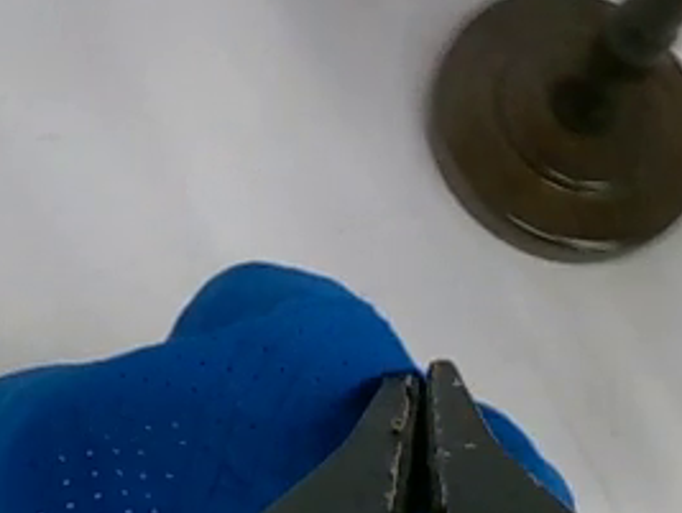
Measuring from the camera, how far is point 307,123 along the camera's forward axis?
20.12 inches

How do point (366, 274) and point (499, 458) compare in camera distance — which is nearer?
point (499, 458)

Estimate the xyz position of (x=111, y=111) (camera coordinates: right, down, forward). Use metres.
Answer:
(-0.110, -0.071, 0.496)

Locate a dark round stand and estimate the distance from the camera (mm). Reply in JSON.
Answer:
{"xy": [570, 126], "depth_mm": 505}

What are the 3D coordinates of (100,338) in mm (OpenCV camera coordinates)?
(-106, 37, 456)

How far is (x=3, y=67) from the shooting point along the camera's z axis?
0.49m

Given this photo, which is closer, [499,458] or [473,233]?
[499,458]

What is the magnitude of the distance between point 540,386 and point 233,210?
0.563ft

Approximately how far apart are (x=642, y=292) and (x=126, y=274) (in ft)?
0.85

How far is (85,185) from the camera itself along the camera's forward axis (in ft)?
1.58

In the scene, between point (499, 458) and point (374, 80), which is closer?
point (499, 458)

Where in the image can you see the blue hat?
(116,447)

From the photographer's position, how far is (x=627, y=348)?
497mm

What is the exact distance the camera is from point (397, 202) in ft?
1.65

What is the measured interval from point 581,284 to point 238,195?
0.585 feet

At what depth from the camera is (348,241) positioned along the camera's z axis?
49.2 cm

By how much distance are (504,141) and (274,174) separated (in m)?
0.12

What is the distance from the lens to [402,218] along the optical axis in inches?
19.75

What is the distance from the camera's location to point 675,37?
429 mm
